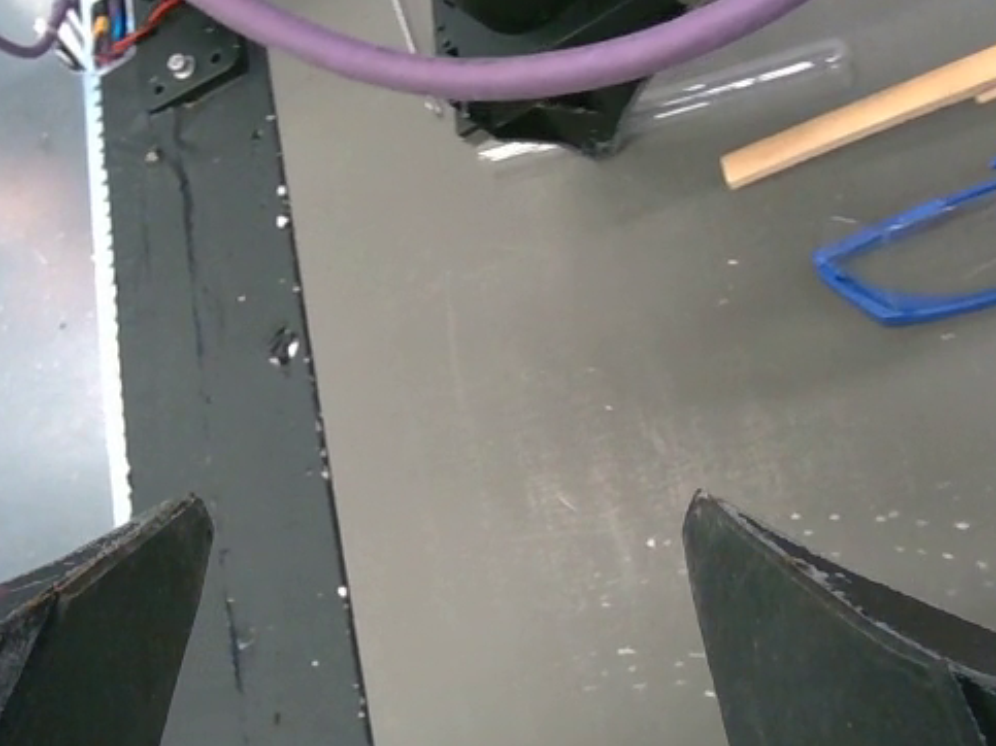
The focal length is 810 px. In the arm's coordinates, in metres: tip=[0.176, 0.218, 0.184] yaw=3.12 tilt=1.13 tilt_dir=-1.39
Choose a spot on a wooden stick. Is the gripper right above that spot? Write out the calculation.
Wooden stick: pixel (964, 79)
Going straight down, the gripper lands at: (628, 555)
Offset right in the picture: about 0.125 m
Offset up in the picture: about 0.158 m
Picture right, in the arm's axes = (cos(yaw), sin(yaw)) = (cos(3.12), sin(3.12)) = (-1.000, 0.022)
Picture up, in the arm's axes = (-sin(yaw), cos(yaw)) = (-0.022, -1.000)
Move = offset right * picture right + offset up * picture up = 0.125 * (-1.000, 0.022) + 0.158 * (-0.022, -1.000) = (-0.128, -0.155) m
New position = tip + move = (0.176, 0.218) + (-0.128, -0.155) = (0.048, 0.063) m
Length of the move = sqrt((-0.128)^2 + (-0.155)^2) = 0.201 m
Lined up (within 0.02 m)? 0.201 >= 0.02, so no
